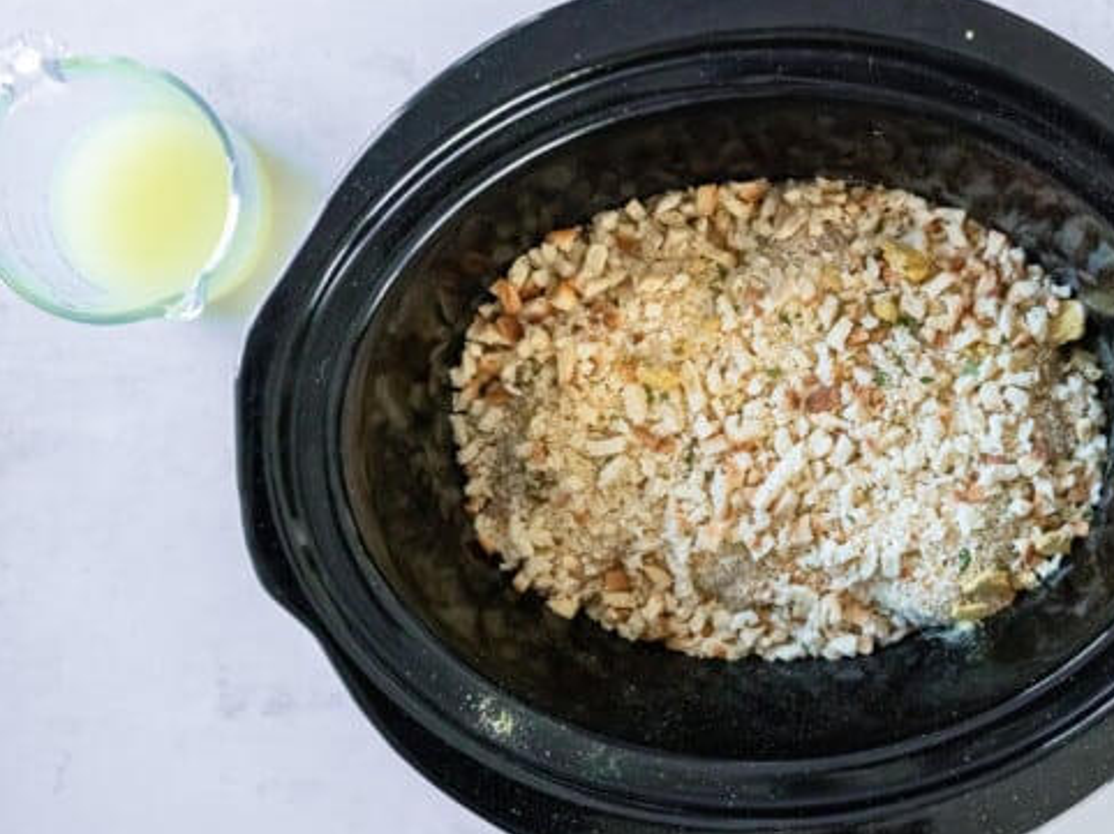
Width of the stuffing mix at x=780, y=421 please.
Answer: Somewhere near 211mm.
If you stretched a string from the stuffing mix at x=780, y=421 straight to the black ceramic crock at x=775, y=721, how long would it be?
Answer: Close to 96mm.
